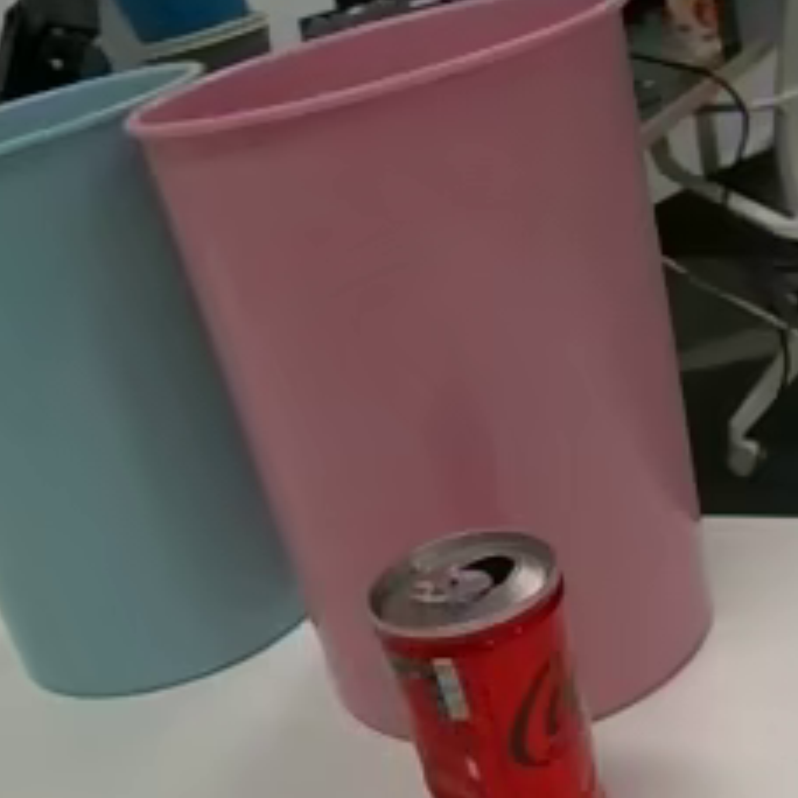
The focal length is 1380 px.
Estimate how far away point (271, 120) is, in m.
0.38
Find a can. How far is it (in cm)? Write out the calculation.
Location: (502, 729)
Edges: (417, 751), (585, 714)
Span in pixels = √((585 - 417)² + (751 - 714)²) = 172 px
Actual span ≈ 4.6 cm
Distance from the camera = focal length · actual span / span in pixels = 1380 · 4.6 / 172 = 36.9 cm
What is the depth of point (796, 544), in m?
0.55
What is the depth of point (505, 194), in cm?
39.0
